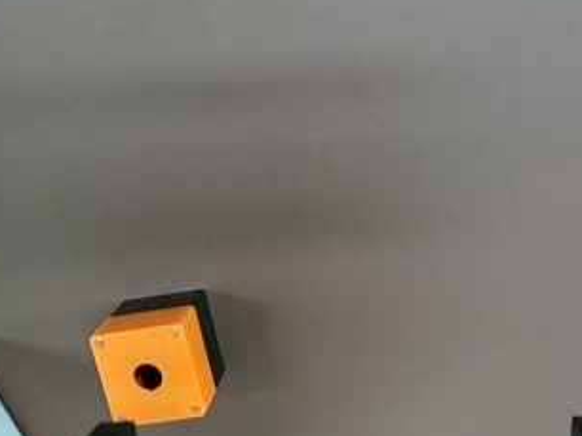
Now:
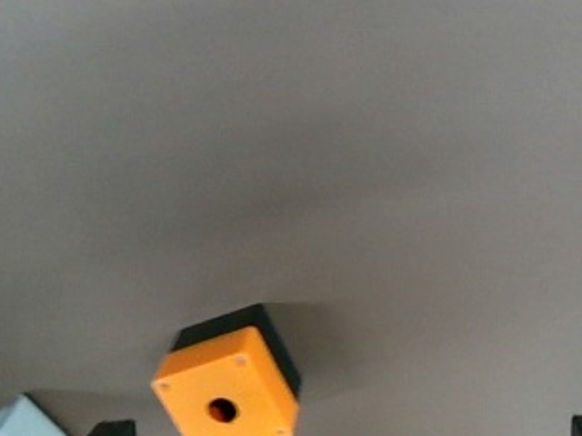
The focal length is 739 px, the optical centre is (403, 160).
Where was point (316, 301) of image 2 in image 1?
[255, 298]
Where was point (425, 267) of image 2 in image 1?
[358, 284]
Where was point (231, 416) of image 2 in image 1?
[154, 383]
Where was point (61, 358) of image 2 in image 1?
[6, 308]
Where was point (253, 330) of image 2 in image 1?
[192, 309]
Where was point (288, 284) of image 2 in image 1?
[232, 276]
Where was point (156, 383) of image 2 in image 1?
[93, 339]
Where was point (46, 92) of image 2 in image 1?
[59, 59]
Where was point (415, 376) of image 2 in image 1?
[330, 386]
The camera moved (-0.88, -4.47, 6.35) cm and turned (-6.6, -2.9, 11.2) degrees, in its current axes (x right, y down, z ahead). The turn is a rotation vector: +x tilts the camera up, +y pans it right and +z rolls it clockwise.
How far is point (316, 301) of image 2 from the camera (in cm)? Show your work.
In image 1: (255, 298)
Lens distortion: small
Without the rotation = (255, 298) rotated by (6.6, 2.9, -11.2) degrees = (316, 233)
Disparity in y = 233 - 301 = -68 px
Pixels from centre = 233 - 160 = 73 px
Depth = (focal length * move down - pixels from centre * move ahead) / disparity = (739 * (-4.47) - 73 * 6.35) / (-68) = (-3303.33 - 463.55) / (-68) = -3766.88 / (-68) = 55.4 cm
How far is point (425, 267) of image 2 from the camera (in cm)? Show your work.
In image 1: (358, 284)
Lens distortion: small
Without the rotation = (358, 284) rotated by (6.6, 2.9, -11.2) degrees = (412, 201)
Disparity in y = 201 - 267 = -66 px
Pixels from centre = 201 - 160 = 41 px
Depth = (focal length * move down - pixels from centre * move ahead) / disparity = (739 * (-4.47) - 41 * 6.35) / (-66) = (-3303.33 - 260.35) / (-66) = -3563.68 / (-66) = 54.0 cm
